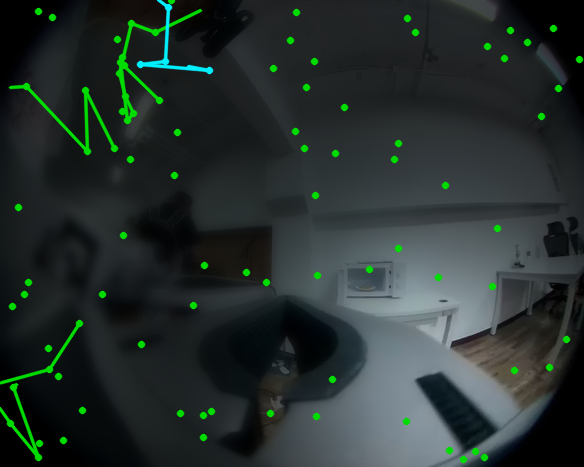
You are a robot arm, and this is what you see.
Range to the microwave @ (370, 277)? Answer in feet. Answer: 3.6 feet
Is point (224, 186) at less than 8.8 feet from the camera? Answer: yes
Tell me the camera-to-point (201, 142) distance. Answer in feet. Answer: 6.8 feet
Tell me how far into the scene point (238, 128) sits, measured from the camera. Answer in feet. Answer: 6.2 feet
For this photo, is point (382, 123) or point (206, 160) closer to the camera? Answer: point (382, 123)
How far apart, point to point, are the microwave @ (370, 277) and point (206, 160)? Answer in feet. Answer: 10.7 feet
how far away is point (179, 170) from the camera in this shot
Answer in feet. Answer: 8.7 feet
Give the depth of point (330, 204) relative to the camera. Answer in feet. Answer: 4.1 feet
